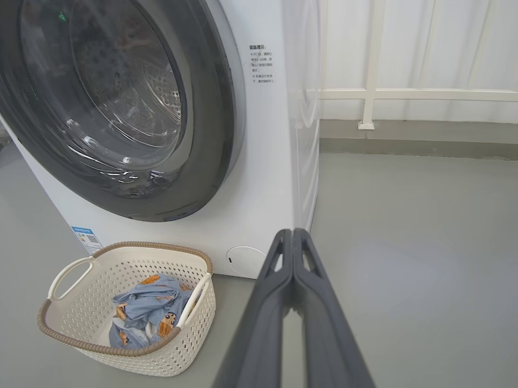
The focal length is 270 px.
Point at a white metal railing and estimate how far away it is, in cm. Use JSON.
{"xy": [373, 93], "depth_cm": 105.9}
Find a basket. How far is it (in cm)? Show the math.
Location: (76, 313)
Opposite edges: (109, 365), (150, 243)
Size in the image = √((150 - 109)² + (365 - 243)²) = 129 px
Physical size ≈ 22.9 cm
Distance from the camera = focal length · physical size / size in the image = 270 · 22.9 / 129 = 47.9 cm
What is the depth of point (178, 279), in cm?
58.6
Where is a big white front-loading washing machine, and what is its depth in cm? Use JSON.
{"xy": [152, 92], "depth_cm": 45.1}
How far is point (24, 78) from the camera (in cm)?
42.2
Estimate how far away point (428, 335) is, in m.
0.487
